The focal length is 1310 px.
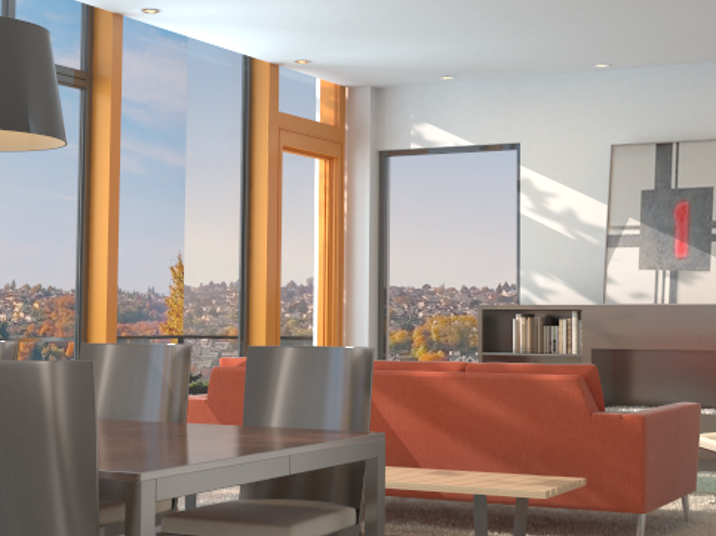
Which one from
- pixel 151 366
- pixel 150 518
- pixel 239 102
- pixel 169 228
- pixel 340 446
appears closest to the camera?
pixel 150 518

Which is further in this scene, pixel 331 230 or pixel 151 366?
pixel 331 230

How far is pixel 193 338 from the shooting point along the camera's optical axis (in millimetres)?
10253

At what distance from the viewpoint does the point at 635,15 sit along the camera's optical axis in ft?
29.2

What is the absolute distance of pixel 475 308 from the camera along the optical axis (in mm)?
11526

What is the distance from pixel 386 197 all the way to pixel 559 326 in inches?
93.5

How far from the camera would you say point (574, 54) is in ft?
33.7

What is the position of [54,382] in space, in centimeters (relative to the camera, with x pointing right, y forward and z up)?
(-66, 294, -25)

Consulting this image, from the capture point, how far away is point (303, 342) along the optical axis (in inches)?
452

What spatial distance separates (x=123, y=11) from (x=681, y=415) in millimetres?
4910

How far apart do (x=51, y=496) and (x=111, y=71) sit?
6531 millimetres

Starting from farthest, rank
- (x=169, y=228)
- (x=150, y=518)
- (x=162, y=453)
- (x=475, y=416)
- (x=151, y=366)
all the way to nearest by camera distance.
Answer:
(x=169, y=228), (x=475, y=416), (x=151, y=366), (x=162, y=453), (x=150, y=518)

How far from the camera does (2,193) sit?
27.9ft

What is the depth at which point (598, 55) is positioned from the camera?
33.8 feet

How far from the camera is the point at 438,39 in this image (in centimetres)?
982

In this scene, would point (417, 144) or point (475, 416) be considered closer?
point (475, 416)

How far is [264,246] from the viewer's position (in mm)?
10808

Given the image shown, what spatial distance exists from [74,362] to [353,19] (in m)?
6.60

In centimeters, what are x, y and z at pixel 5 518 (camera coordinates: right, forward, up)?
(-77, 298, -55)

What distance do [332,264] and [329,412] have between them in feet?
24.6

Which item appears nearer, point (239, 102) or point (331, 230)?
point (239, 102)

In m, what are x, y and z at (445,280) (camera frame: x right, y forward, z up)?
(0.78, 11.68, -0.11)

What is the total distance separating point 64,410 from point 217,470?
474mm
